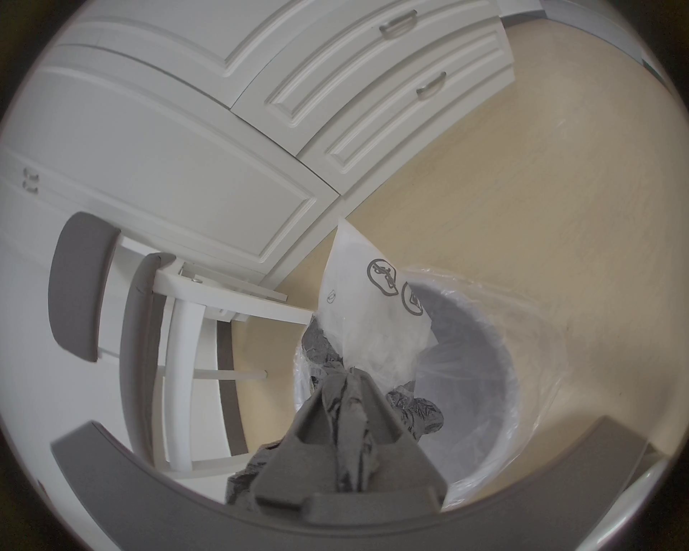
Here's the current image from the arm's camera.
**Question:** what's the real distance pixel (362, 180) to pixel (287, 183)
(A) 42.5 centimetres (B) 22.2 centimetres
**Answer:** (B) 22.2 centimetres

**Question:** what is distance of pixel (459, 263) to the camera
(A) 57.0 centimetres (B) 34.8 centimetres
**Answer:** (B) 34.8 centimetres

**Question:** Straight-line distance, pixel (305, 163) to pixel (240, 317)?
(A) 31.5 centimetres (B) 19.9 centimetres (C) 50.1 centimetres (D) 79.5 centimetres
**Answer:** (D) 79.5 centimetres

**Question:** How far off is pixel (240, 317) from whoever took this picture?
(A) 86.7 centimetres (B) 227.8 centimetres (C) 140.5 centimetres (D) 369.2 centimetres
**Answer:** (A) 86.7 centimetres

